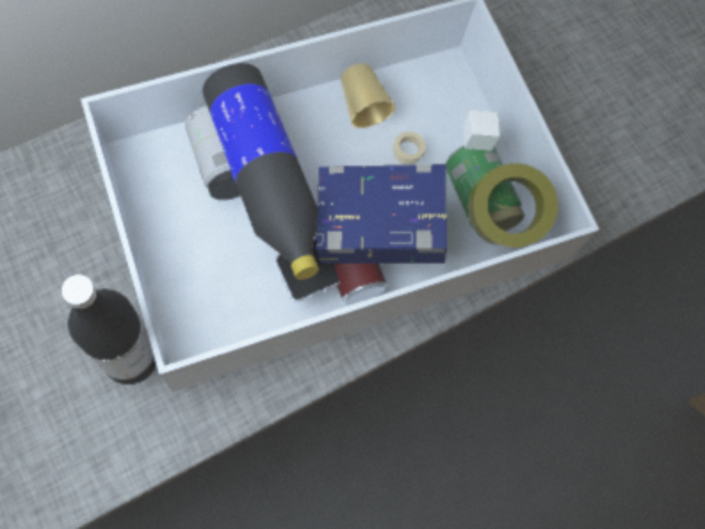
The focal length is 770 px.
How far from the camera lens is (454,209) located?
45.85 inches

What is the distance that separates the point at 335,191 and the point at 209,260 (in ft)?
0.733

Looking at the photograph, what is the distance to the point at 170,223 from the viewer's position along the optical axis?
1115 mm

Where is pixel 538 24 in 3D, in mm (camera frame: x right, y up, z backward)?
(310, 401, -1298)

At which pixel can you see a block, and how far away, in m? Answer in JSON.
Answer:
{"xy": [481, 130], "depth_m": 1.078}

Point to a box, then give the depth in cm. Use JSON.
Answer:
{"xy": [381, 214], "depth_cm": 99.6}

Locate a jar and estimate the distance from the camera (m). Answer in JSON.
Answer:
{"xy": [469, 175], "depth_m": 1.109}

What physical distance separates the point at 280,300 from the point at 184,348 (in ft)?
0.488

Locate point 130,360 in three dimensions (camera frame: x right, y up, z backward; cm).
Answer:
(-26.9, -11.7, -93.2)

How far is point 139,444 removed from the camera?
101.0cm

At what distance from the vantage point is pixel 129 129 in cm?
113.7

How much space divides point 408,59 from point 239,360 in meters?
0.566

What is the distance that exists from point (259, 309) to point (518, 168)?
1.328 feet

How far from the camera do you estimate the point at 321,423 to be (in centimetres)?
167.8

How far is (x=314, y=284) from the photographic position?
105.4 centimetres

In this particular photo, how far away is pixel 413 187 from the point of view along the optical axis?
1003mm

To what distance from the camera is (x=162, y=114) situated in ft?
3.722
